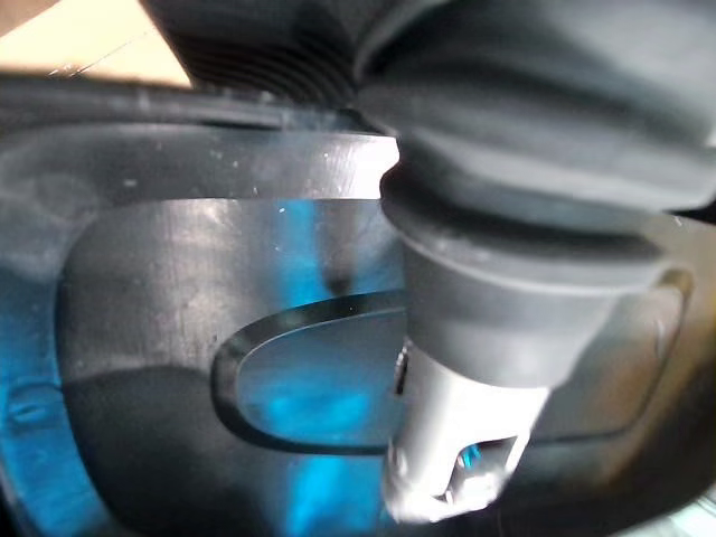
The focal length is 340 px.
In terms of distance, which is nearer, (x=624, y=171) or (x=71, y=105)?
(x=624, y=171)

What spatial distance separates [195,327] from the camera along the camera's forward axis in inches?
5.59

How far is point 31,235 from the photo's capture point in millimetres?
107

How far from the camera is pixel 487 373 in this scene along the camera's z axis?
72 mm

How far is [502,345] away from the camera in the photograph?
74 mm

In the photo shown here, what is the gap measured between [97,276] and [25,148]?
0.157 feet

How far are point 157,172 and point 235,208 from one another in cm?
2.5

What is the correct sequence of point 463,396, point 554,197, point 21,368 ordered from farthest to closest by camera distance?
point 21,368
point 463,396
point 554,197

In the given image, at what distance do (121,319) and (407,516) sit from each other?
12.7 centimetres

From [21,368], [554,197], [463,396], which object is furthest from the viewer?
[21,368]

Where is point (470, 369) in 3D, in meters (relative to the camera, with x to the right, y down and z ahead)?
(0.022, 0.019, 0.072)

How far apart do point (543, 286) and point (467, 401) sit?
3.4 cm

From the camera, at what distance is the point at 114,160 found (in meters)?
0.099

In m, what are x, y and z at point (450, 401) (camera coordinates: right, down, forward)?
(0.019, 0.027, 0.077)

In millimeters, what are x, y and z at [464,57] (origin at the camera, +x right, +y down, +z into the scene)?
(13, -31, 47)

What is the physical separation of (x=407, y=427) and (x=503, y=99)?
0.252ft

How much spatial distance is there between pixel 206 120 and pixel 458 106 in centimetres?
7.6

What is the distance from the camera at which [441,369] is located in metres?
0.075

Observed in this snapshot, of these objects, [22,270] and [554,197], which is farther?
[22,270]

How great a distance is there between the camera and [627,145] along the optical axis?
0.061 meters

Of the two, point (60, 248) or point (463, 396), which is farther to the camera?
point (60, 248)

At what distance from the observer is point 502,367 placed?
0.073 metres

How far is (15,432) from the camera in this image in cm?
13.6
